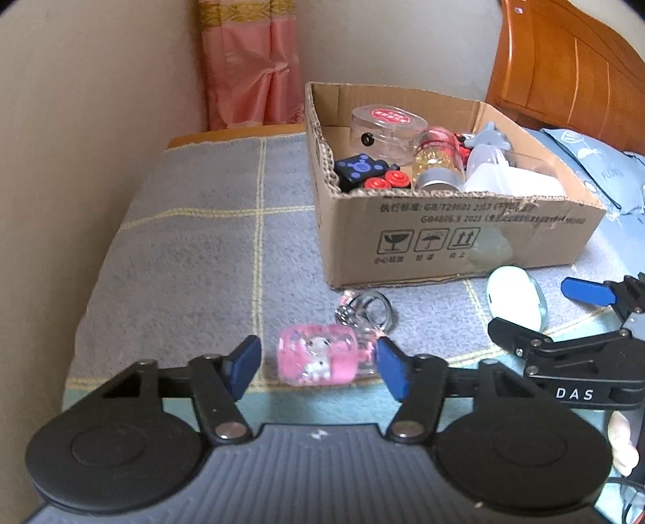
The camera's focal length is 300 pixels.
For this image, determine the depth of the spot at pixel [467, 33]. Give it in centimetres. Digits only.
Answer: 68.5
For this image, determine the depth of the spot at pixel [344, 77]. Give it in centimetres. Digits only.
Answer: 84.5
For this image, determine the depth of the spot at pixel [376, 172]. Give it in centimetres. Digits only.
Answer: 21.2
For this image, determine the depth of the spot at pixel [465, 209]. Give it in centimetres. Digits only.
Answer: 15.2
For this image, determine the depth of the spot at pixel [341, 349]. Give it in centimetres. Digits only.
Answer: 13.2
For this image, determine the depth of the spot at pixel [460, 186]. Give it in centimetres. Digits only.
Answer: 19.3
